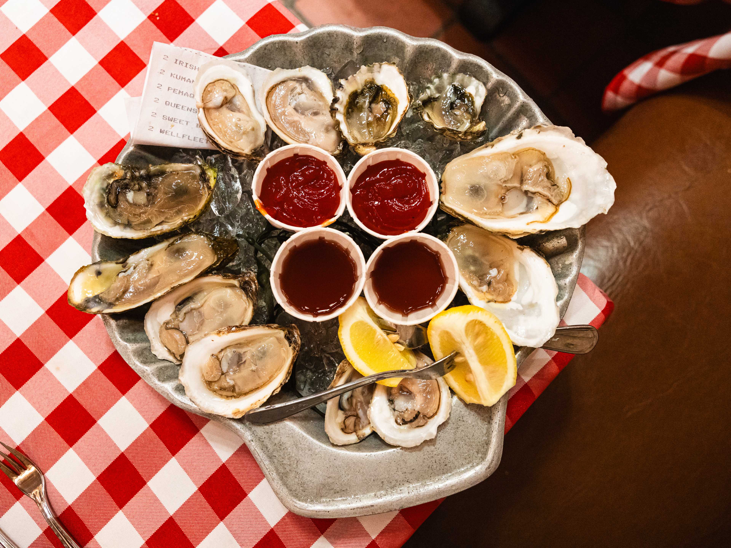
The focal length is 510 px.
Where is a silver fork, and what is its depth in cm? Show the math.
Position in the image: (347, 387)
Edge pixels: (245, 418), (454, 361)
Span in the image = √((454 − 245)² + (418 − 361)²) = 217 px
True span ≈ 13.7 cm
Depth = focal length × true span / span in the image = 510 × 13.7 / 217 = 32.2 cm
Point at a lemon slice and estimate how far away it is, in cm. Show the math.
Position in the image: (474, 353)
Edge pixels: (449, 308), (499, 398)
Span in the image = √((499 − 449)² + (398 − 308)²) = 103 px
True span ≈ 6.3 cm
Depth = focal length × true span / span in the image = 510 × 6.3 / 103 = 31.2 cm
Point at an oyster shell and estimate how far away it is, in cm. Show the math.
Position in the image: (528, 182)
Edge pixels: (441, 188), (612, 178)
Span in the image = √((612 − 441)² + (188 − 178)²) = 171 px
True span ≈ 11.6 cm
Depth = focal length × true span / span in the image = 510 × 11.6 / 171 = 34.6 cm
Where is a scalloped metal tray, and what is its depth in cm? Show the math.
Position in the image: (305, 434)
Edge pixels: (338, 514), (393, 32)
Span in the image = √((393 − 338)² + (514 − 32)²) = 485 px
True span ≈ 31.7 cm
Depth = focal length × true span / span in the image = 510 × 31.7 / 485 = 33.3 cm
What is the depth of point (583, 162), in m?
0.34
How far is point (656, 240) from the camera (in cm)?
44.8
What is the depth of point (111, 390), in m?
0.37
